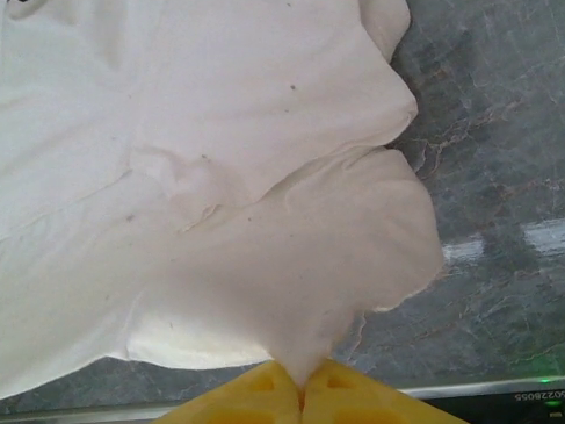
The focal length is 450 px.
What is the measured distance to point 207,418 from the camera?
7.0 centimetres

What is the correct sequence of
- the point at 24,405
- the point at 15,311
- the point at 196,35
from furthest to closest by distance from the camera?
the point at 24,405 → the point at 15,311 → the point at 196,35

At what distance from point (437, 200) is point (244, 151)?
124mm

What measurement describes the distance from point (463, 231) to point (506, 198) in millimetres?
33

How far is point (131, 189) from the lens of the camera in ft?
1.071

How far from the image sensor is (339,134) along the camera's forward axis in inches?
10.10

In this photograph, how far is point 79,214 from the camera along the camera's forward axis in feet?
1.133

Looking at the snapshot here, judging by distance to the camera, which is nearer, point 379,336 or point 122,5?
point 122,5

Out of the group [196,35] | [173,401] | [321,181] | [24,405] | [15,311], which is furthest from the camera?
[24,405]

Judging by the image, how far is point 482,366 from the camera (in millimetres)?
305

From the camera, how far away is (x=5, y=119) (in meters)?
0.352

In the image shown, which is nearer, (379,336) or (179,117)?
(179,117)

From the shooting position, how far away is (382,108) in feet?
0.822

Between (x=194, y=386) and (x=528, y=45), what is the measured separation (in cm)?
36.0

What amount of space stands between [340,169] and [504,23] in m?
0.118

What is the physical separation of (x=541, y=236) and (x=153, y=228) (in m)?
0.247

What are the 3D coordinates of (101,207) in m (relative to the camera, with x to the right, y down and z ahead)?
(-0.132, -0.003, 0.338)

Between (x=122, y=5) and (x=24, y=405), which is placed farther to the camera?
(x=24, y=405)

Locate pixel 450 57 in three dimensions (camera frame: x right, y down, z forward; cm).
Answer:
(9.6, -8.8, 25.2)

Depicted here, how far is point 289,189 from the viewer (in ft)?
0.843

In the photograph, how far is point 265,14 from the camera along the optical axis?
0.264 metres

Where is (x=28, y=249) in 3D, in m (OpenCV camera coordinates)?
(-0.199, 0.029, 0.363)

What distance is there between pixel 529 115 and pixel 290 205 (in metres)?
0.144
